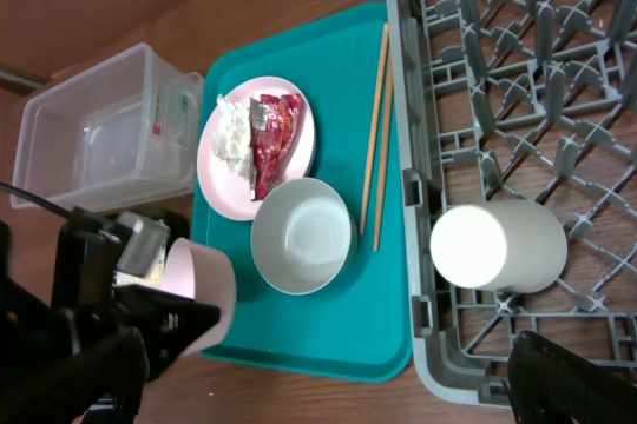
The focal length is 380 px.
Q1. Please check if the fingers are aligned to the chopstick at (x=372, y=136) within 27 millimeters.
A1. No.

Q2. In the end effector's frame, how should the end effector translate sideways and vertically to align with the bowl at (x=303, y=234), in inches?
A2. Go 1.1 inches left and 5.3 inches down.

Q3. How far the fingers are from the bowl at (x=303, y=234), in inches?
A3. My estimate: 13.5 inches.

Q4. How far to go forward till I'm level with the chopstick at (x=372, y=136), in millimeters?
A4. Approx. 341 millimeters.

